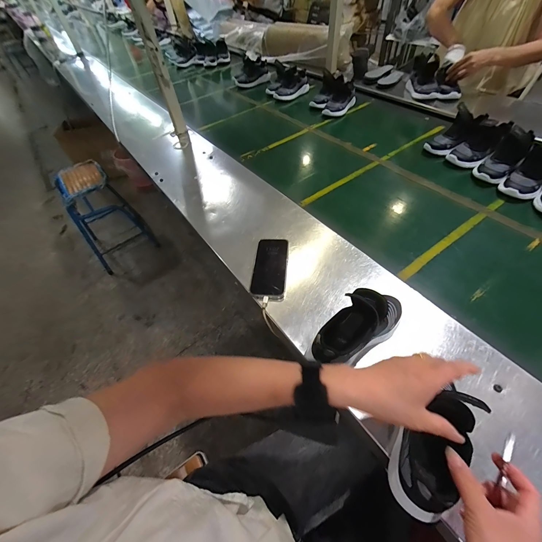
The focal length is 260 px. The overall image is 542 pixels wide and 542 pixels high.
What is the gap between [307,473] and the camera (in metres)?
0.40

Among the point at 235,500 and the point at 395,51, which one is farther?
the point at 395,51

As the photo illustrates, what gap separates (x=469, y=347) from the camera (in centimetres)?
45.2

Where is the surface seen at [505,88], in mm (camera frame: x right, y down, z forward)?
(865, -675, 959)

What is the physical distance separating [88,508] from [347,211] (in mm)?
742

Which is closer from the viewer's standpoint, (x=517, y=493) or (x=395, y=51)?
(x=517, y=493)

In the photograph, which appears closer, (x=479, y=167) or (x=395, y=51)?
(x=479, y=167)

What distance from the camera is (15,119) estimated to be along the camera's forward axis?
159.8cm

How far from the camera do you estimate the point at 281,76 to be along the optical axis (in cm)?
104.6

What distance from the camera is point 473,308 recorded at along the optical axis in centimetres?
51.7

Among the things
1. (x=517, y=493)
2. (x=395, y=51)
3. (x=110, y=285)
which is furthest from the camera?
(x=395, y=51)

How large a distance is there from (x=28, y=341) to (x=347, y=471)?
1.41m

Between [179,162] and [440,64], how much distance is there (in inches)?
37.84

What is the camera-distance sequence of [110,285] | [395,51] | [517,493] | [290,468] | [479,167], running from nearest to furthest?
[517,493] < [290,468] < [479,167] < [110,285] < [395,51]

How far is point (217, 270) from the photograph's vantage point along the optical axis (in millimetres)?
1367

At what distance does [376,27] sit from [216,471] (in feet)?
8.69

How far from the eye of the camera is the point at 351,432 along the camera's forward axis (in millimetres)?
427

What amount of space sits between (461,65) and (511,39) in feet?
0.66

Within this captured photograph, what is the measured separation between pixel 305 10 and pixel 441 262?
217.1cm

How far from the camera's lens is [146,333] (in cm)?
125.5

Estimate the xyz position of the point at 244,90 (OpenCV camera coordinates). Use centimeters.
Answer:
(-12.3, -84.0, 121.0)

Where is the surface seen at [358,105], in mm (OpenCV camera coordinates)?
(347, -653, 1028)

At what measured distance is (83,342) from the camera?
1.23 meters
